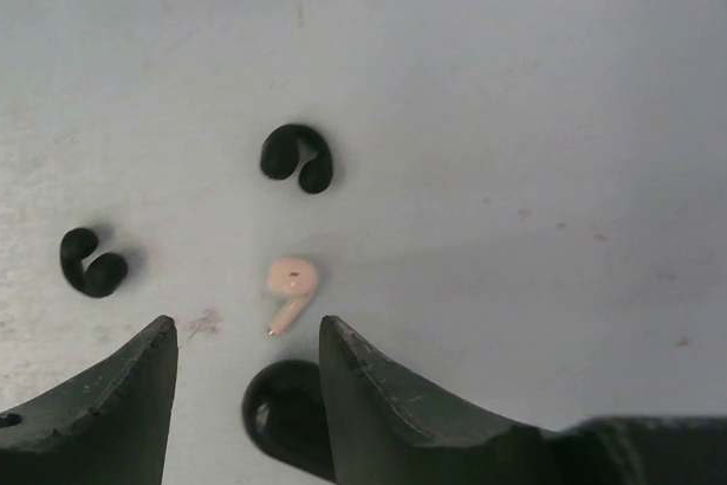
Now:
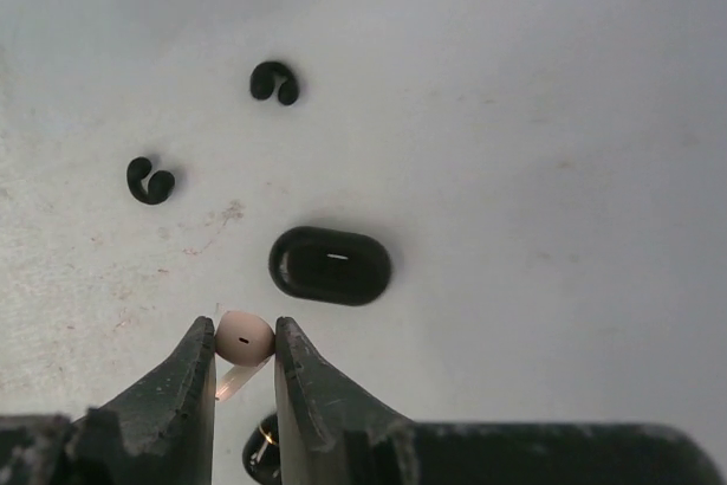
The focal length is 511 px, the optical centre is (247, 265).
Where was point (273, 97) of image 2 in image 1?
[293, 178]
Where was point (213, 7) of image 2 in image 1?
[229, 29]
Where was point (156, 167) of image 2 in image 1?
[105, 245]
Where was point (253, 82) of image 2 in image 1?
[267, 151]
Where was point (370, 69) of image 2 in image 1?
[441, 162]
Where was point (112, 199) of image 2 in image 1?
[37, 275]
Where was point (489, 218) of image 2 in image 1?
[560, 394]
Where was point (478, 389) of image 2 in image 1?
out of view
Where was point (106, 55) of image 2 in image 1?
[59, 69]
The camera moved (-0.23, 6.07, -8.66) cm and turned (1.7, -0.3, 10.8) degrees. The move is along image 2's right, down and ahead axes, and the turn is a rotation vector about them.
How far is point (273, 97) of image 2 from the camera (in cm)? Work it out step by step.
Same point in image 1: (293, 178)
Lens distortion: small
Corrected for the turn = (293, 178) rotated by (-1.7, 0.3, -10.8) degrees = (280, 186)
Disparity in y = 186 − 97 = 89 px
Pixels from centre = 186 − 265 = -79 px
Depth = (focal length × move down − pixels from centre × move ahead) ÷ disparity = (511 × 6.07 − (-79) × (-8.66)) ÷ 89 = (3101.77 − 684.14) ÷ 89 = 2417.63 ÷ 89 = 27.2 cm
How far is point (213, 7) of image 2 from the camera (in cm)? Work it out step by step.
Same point in image 1: (229, 29)
Lens distortion: small
Corrected for the turn = (229, 29) rotated by (-1.7, 0.3, -10.8) degrees = (190, 54)
Disparity in y = 54 − 7 = 47 px
Pixels from centre = 54 − 265 = -211 px
Depth = (focal length × move down − pixels from centre × move ahead) ÷ disparity = (511 × 6.07 − (-211) × (-8.66)) ÷ 47 = (3101.77 − 1827.26) ÷ 47 = 1274.51 ÷ 47 = 27.1 cm
